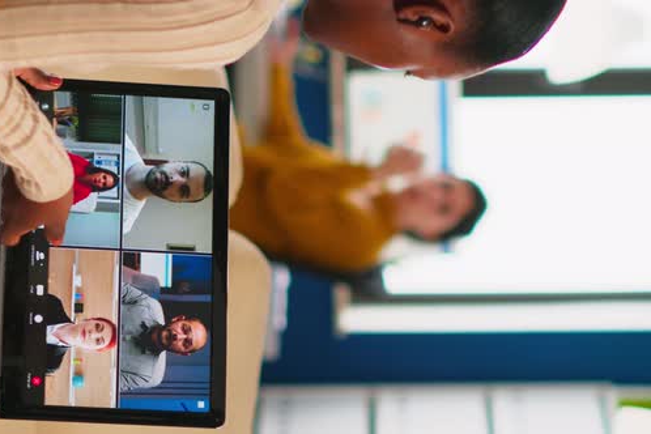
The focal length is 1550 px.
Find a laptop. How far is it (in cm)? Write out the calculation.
Pixel: (102, 268)
Edge pixels: (13, 417), (178, 88)
Span in the image = √((178 - 13)² + (417 - 88)²) = 368 px
Physical span ≈ 45.3 cm
Distance from the camera = focal length × physical span / span in the image = 1550 × 45.3 / 368 = 190.8 cm
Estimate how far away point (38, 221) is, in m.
1.86
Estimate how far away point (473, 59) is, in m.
1.73
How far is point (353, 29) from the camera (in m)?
1.73
